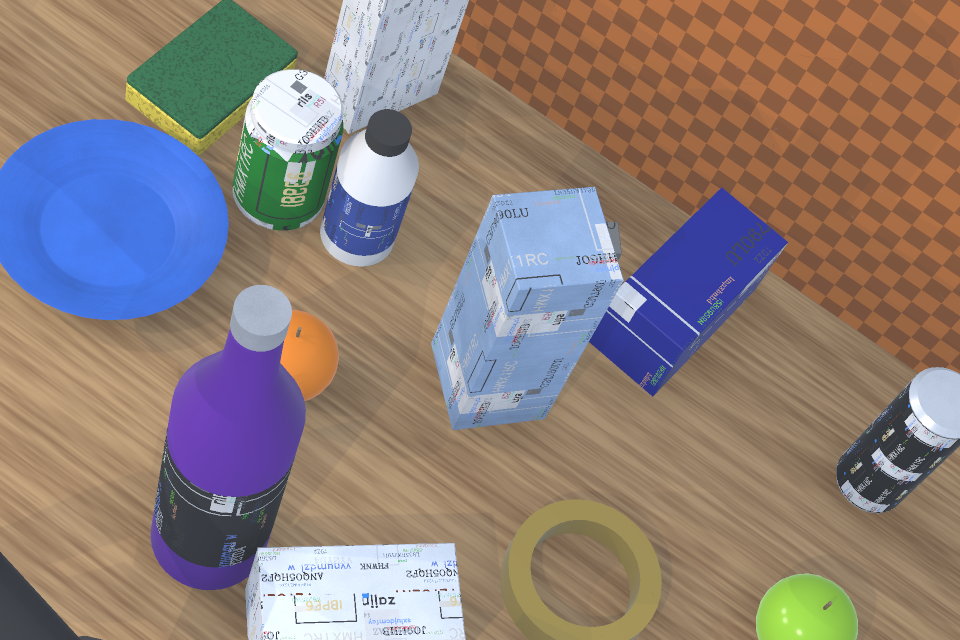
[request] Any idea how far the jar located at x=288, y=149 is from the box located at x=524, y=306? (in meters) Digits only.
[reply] 0.22
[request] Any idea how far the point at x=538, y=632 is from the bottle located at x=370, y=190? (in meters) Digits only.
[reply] 0.32
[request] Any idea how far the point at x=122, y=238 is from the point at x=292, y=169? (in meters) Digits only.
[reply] 0.14
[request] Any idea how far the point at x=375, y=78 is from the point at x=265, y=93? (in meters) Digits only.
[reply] 0.12
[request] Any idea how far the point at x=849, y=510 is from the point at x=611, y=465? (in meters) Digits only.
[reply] 0.18
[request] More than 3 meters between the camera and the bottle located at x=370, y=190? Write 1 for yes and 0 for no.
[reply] 0
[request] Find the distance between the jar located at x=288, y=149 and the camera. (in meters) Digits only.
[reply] 1.20
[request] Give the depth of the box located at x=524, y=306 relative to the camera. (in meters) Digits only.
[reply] 1.10
